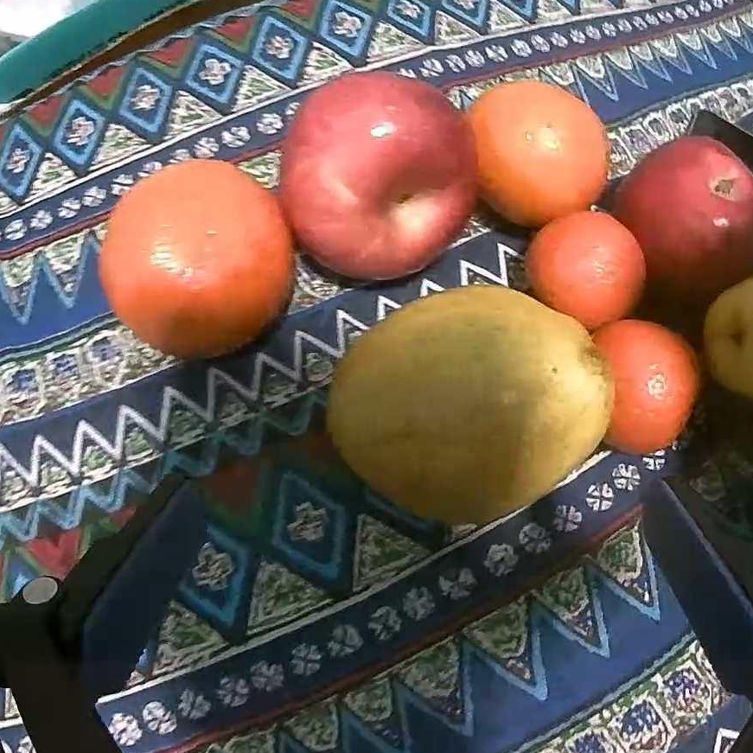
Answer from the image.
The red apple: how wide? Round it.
around 0.07 meters
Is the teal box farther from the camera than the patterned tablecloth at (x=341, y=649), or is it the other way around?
the teal box
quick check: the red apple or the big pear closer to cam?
the big pear
